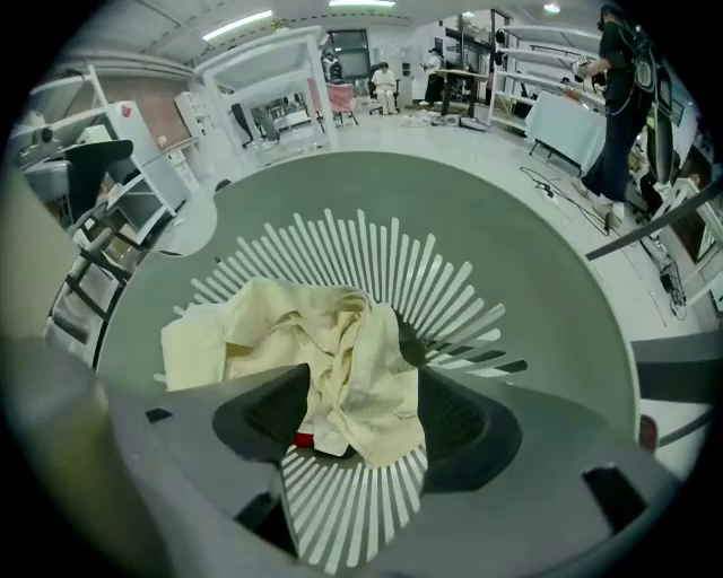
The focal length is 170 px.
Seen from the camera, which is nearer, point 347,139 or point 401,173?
point 401,173

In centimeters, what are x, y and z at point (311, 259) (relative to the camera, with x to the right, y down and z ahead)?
(-6.9, -3.6, 23.0)

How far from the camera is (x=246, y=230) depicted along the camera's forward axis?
0.186 meters

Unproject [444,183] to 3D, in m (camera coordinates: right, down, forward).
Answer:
(0.058, -0.071, 0.101)

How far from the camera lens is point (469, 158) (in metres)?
0.826

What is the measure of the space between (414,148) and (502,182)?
2.112 ft

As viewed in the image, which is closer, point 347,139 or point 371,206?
point 371,206

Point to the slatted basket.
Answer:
[531, 295]

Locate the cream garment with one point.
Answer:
(306, 340)

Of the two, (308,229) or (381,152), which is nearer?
(381,152)

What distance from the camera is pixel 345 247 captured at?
211 millimetres

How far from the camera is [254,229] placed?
0.616 feet

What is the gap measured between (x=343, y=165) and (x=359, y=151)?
21mm

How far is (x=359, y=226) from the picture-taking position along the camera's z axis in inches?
7.23

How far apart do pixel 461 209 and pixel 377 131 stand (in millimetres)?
2075

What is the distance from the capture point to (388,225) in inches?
6.48

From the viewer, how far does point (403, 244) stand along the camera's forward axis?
167 millimetres

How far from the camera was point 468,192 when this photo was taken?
0.303 ft

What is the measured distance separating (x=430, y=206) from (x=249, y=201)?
0.190 metres
